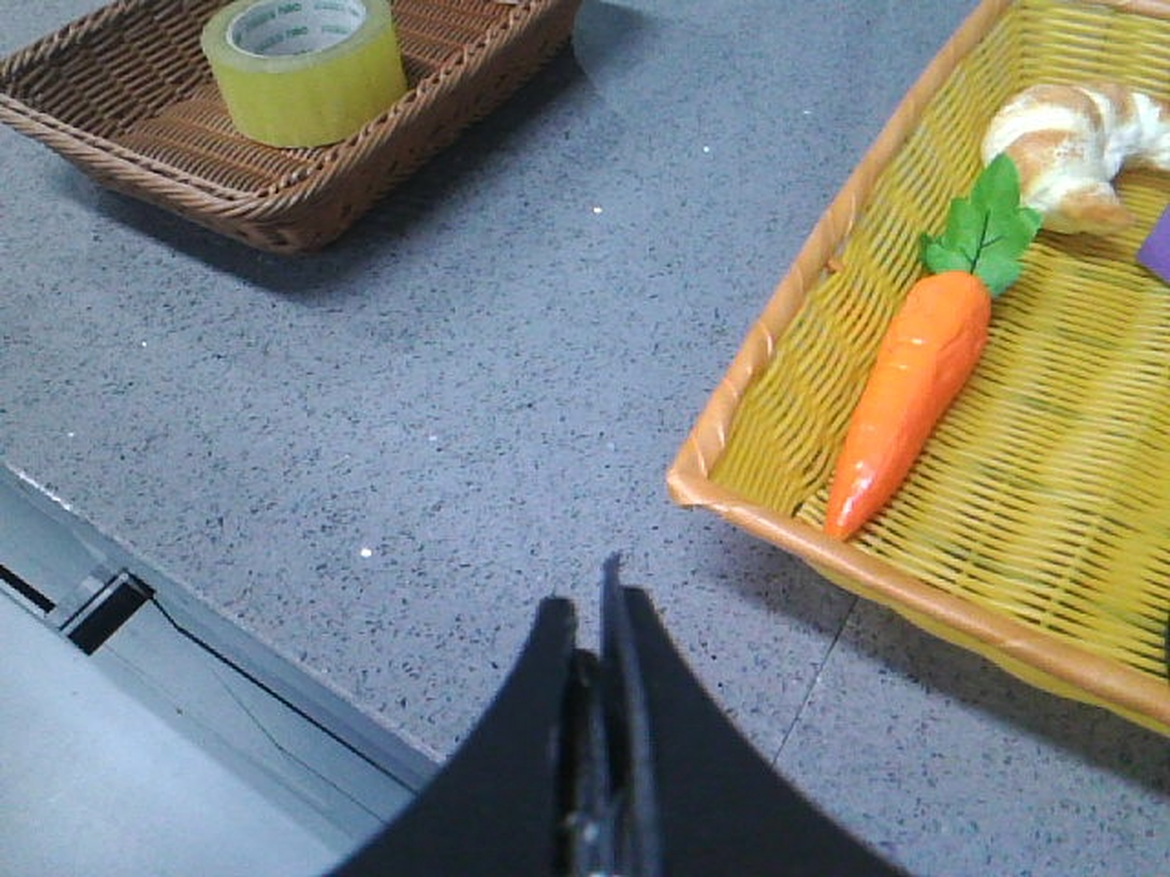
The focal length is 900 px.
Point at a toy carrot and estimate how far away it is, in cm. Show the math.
Location: (933, 346)
Edges: (887, 331), (972, 370)
Apparent size = √((972 - 887)² + (370 - 331)²) = 94 px
Actual size ≈ 3.7 cm
Depth = focal length × actual size / apparent size = 900 × 3.7 / 94 = 35.4 cm
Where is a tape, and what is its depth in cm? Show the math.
Location: (306, 68)
Edges: (214, 73), (403, 73)
Apparent size = 403 - 214 = 189 px
Actual size ≈ 10.6 cm
Depth = focal length × actual size / apparent size = 900 × 10.6 / 189 = 50.5 cm
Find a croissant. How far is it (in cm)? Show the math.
Location: (1070, 136)
Edges: (1075, 86), (1075, 231)
Apparent size = 231 - 86 = 145 px
Actual size ≈ 7.3 cm
Depth = focal length × actual size / apparent size = 900 × 7.3 / 145 = 45.3 cm
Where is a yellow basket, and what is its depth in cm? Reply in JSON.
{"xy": [1021, 543], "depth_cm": 34.7}
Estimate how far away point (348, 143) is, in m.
0.443
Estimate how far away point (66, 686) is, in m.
1.108
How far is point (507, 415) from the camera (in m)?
0.413
